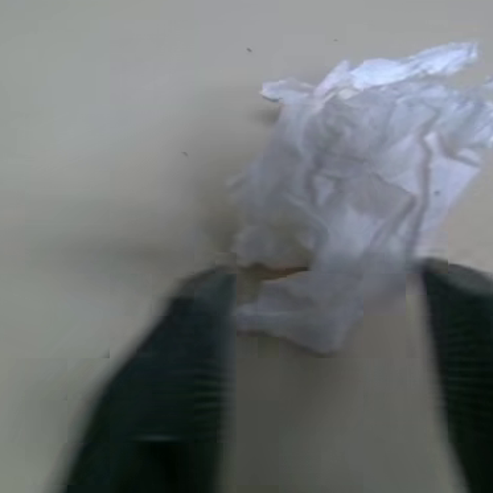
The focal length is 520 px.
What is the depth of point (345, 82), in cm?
13.4
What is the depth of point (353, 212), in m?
0.107
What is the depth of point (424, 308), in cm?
10.2
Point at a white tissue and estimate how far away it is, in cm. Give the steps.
Location: (374, 150)
Opposite edges: (262, 154), (445, 215)
Span in pixels = sqrt((445 - 262)^2 + (215 - 154)^2) = 193 px
True span ≈ 4.2 cm
Depth = focal length * true span / span in pixels = 520 * 4.2 / 193 = 11.3 cm
